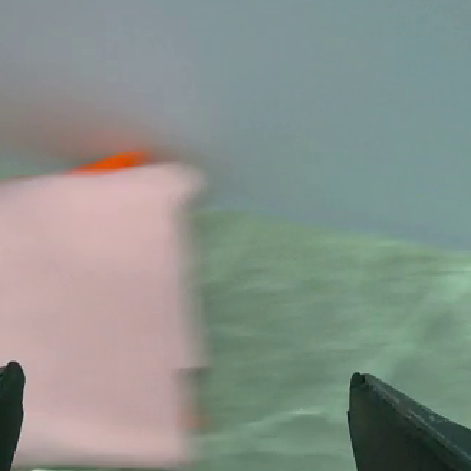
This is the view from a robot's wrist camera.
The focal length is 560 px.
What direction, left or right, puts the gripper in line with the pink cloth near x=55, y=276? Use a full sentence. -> To reach the pink cloth near x=55, y=276, the hand has to go left.
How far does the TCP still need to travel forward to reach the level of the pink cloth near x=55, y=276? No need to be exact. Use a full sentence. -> Along the tool axis, the pink cloth near x=55, y=276 sits beyond the tool tip by 17 cm.
